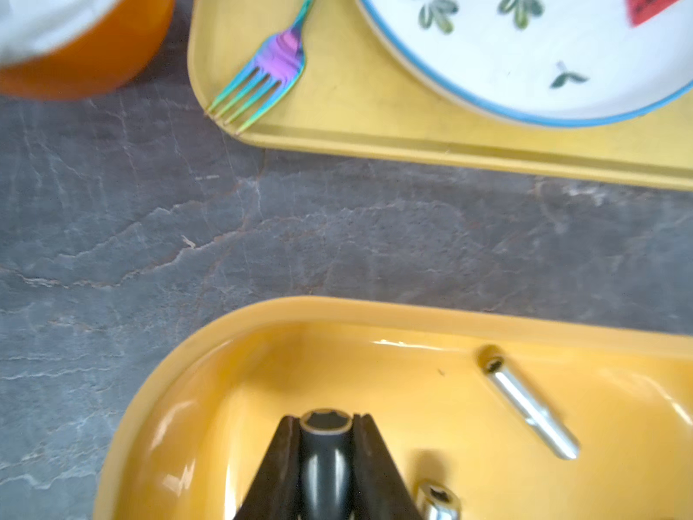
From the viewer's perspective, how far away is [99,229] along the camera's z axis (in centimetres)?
12.8

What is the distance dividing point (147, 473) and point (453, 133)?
17.0 cm

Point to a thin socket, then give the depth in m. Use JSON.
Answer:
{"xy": [528, 405], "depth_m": 0.133}

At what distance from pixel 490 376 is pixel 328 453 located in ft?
0.301

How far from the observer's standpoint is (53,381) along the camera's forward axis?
12.1 cm

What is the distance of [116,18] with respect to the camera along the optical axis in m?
0.087

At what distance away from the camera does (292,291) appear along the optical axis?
13.7 centimetres

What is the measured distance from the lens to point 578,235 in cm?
15.6

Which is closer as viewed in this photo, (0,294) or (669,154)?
(0,294)

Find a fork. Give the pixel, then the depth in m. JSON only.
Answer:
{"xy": [267, 72], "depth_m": 0.136}

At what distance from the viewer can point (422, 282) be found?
0.475 feet

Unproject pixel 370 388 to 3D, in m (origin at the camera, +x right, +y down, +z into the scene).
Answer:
(0.010, 0.055, 0.133)

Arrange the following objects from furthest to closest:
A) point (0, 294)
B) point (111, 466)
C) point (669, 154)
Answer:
point (669, 154) > point (0, 294) > point (111, 466)

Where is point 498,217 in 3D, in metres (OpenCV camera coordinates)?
(0.075, -0.020, 0.152)

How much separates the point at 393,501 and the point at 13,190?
7.66 inches

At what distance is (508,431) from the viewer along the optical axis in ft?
0.458

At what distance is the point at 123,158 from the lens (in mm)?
132

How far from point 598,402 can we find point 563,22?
0.564 ft

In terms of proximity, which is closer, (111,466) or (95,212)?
(111,466)
